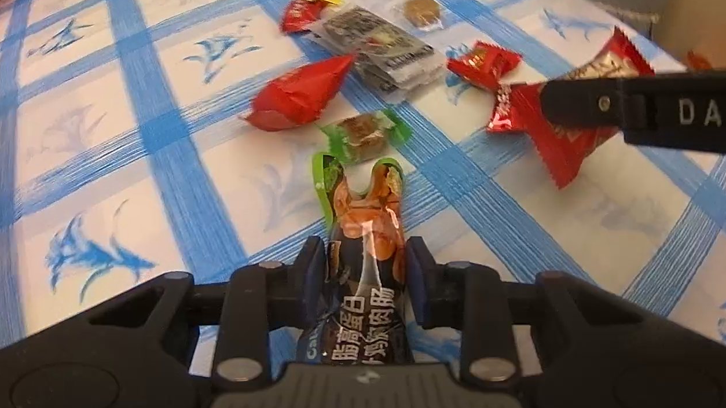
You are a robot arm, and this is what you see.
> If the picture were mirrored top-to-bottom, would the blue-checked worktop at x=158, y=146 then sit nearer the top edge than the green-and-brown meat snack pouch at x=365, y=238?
no
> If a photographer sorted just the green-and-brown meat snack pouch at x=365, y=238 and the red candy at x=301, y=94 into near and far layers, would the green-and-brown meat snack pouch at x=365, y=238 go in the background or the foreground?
the foreground
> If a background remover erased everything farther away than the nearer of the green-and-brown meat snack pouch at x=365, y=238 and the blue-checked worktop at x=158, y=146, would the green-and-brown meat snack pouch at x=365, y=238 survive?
yes
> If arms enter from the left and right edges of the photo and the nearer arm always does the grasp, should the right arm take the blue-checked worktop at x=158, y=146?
no
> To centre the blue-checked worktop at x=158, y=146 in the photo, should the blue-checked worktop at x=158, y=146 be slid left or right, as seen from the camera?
right
